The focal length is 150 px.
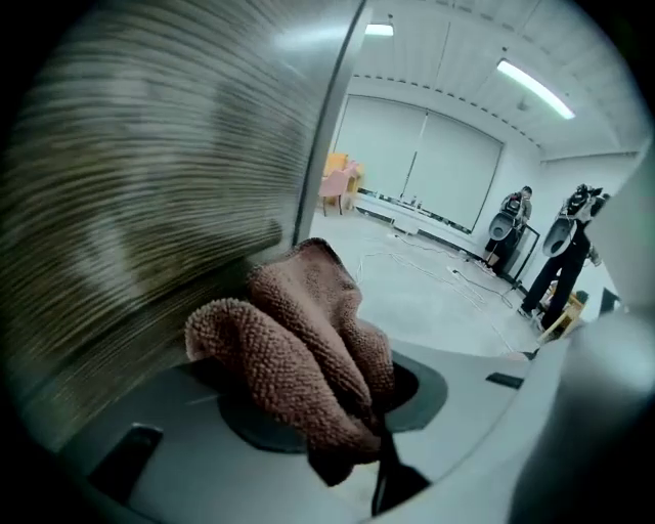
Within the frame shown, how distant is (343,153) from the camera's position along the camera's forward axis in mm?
2798

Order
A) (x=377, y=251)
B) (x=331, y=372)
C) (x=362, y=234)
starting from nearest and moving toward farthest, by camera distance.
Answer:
(x=331, y=372)
(x=377, y=251)
(x=362, y=234)

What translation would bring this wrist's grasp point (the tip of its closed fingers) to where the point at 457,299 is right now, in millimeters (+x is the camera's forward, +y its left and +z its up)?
(725, -839, -203)

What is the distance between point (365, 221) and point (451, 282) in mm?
1557

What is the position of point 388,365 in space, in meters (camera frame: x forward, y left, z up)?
(0.066, -0.030, -0.053)

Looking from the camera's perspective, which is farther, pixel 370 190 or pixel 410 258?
pixel 370 190

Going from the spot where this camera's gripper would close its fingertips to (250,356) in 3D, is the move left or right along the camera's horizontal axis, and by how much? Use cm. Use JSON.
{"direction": "left", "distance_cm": 3.7}

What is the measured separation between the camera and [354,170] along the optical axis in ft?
7.43

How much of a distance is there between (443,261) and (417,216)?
1.50m

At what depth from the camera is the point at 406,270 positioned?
40.92 inches

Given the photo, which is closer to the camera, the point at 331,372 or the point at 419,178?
the point at 331,372

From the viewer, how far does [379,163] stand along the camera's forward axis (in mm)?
2671

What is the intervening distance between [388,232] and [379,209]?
1.12 meters

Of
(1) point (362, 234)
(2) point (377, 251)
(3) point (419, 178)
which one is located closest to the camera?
(2) point (377, 251)

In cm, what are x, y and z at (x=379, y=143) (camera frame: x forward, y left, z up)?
(252.0, -96.4, 228.6)

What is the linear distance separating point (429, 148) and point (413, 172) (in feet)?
1.87

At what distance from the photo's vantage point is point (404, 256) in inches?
51.45

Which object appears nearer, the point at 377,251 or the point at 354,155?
the point at 377,251

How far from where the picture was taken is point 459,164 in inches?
83.71

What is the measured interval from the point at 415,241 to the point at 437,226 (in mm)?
1064

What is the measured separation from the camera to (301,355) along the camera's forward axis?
0.176 ft

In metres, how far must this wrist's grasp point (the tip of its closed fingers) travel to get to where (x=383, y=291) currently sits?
0.69

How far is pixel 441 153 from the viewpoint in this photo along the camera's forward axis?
2178 mm

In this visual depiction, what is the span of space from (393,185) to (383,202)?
0.39 meters

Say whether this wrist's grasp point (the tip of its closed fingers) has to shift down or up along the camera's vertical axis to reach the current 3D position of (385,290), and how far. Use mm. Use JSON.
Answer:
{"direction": "down", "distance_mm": 97}

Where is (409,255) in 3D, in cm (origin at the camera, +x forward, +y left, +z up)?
(138.1, -76.6, 5.1)

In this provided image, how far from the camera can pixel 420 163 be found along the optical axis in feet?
7.89
